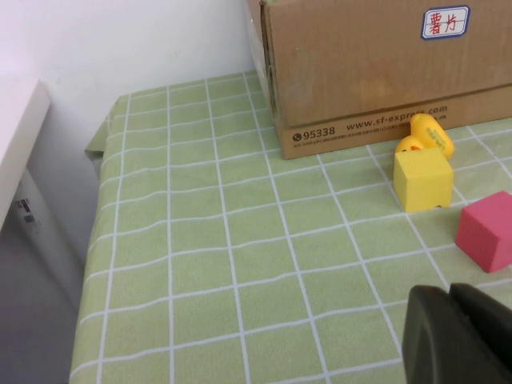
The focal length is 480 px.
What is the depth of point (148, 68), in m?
0.624
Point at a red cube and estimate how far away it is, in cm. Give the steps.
Position in the image: (484, 234)
Edges: (483, 198), (483, 270)
Apparent size = 270 − 198 = 72 px
Physical size ≈ 5.2 cm
Distance from the camera = focal length × physical size / apparent size = 480 × 5.2 / 72 = 34.7 cm
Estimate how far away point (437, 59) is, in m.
0.422
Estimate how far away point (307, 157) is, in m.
0.480
